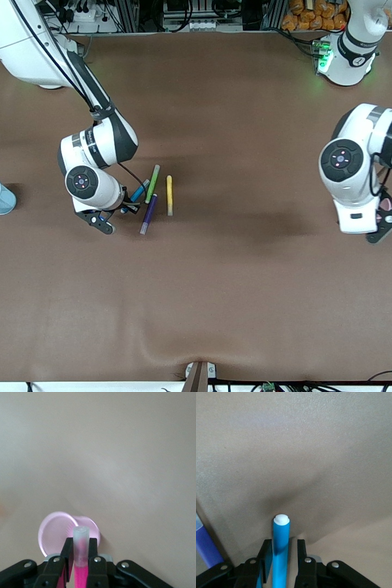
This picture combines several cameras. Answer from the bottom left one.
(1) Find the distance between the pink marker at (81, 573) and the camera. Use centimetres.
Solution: 14.5 cm.
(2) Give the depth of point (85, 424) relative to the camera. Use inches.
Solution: 17.0 in.
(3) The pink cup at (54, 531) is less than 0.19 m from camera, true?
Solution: Nope.
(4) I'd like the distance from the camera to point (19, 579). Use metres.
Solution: 0.097 m.
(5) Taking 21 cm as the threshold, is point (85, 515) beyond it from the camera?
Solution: Yep.
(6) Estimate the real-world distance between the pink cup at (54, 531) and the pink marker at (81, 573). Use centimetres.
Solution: 20.2 cm.
